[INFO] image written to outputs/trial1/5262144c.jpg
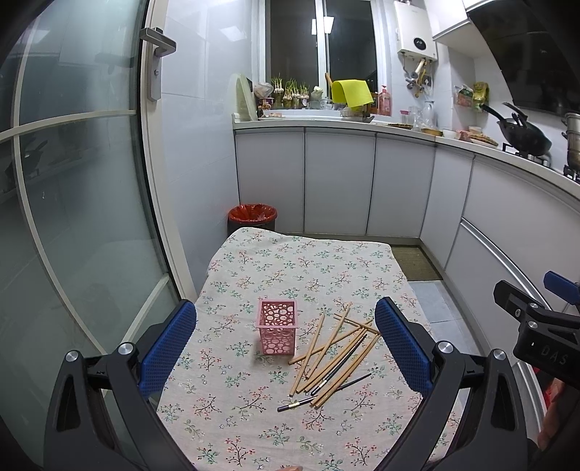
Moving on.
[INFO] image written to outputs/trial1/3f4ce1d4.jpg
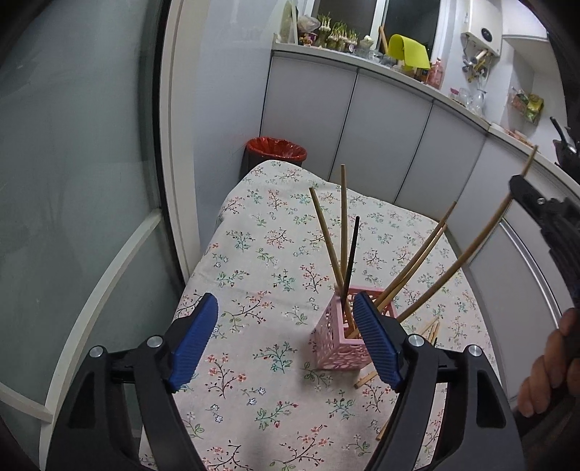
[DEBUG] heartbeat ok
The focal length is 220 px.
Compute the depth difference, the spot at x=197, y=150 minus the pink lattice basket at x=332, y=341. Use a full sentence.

Along the viewing axis, the spot at x=197, y=150 lies beyond the pink lattice basket at x=332, y=341 by 28.7 centimetres.

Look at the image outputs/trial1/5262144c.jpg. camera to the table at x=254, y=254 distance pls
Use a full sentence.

The camera is separated from the table at x=254, y=254 by 75.8 centimetres.

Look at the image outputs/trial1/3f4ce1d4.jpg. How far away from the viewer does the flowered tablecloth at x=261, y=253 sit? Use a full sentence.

The estimated depth of the flowered tablecloth at x=261, y=253 from the camera is 39.3 centimetres.

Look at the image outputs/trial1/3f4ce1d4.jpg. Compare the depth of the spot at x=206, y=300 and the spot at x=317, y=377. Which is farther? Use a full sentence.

Of the spot at x=206, y=300 and the spot at x=317, y=377, the more remote from the camera is the spot at x=317, y=377.

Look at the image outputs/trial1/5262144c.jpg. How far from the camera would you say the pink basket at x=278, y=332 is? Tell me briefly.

The pink basket at x=278, y=332 sits 38.9 centimetres from the camera.

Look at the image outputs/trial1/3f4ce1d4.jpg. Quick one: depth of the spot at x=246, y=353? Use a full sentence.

The distance between the lens and the spot at x=246, y=353 is 25.8 centimetres.

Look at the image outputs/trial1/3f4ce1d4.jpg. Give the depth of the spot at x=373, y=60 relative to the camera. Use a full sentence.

As far as I can tell, the spot at x=373, y=60 is 108.7 centimetres from the camera.

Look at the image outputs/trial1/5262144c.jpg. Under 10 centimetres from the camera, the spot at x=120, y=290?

nope

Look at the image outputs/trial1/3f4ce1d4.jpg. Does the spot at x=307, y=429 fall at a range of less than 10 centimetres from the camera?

nope

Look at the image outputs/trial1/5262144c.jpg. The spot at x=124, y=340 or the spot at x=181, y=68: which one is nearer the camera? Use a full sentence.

Between the spot at x=181, y=68 and the spot at x=124, y=340, the nearer to the camera turns out to be the spot at x=124, y=340.

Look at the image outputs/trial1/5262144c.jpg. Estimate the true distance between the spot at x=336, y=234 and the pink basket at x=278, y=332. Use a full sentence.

The actual distance between the spot at x=336, y=234 and the pink basket at x=278, y=332 is close to 106.9 centimetres.

